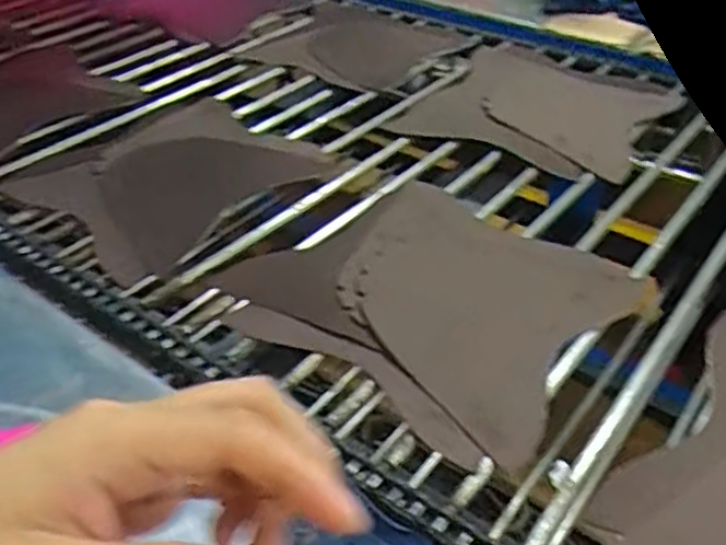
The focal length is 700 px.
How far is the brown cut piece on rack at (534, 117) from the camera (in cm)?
97.2
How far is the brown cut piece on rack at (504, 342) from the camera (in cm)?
66.0
